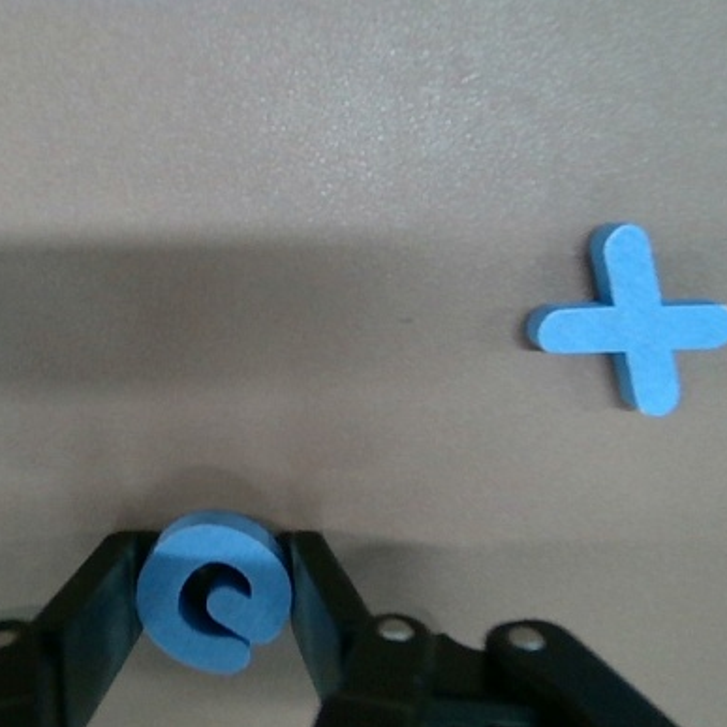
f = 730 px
Question: Is the round blue letter's pixel column index in the image higher than the blue plus's?
Answer: No.

Question: If this photo were turned upside down, would the round blue letter show up to the right or left of the blue plus?
Answer: Right.

